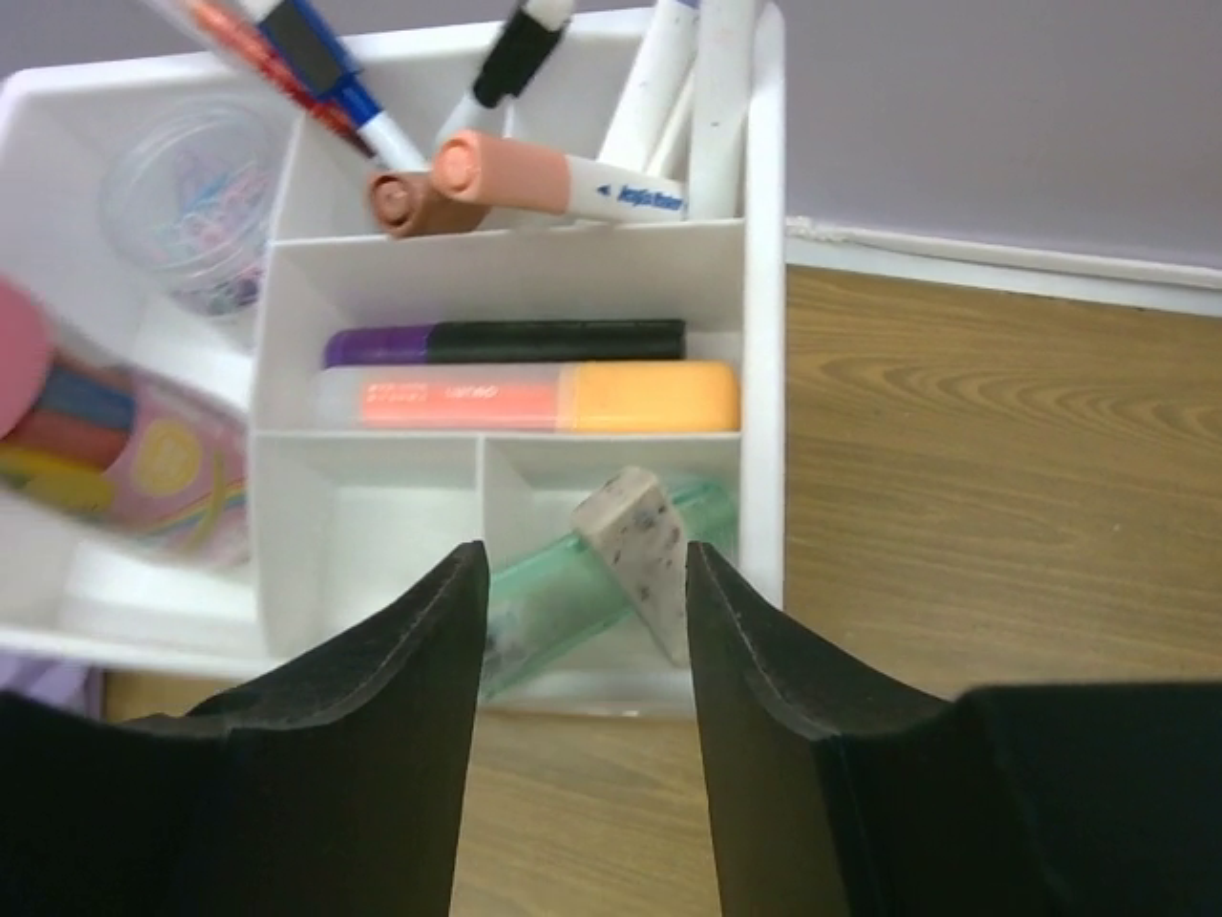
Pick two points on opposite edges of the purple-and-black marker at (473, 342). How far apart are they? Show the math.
Actual size ≈ 10.5 cm
Edge pixels: (325, 346), (684, 338)
Size in the image = √((684 - 325)² + (346 - 338)²) = 359 px
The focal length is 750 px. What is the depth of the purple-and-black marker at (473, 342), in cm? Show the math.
Depth = focal length · actual size / size in the image = 750 · 10.5 / 359 = 21.9 cm
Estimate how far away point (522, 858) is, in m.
0.378
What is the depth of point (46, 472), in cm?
15.4
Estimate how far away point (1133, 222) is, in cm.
40.6
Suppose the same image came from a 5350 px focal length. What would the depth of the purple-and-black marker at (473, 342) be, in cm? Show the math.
Depth = focal length · actual size / size in the image = 5350 · 10.5 / 359 = 156.5 cm
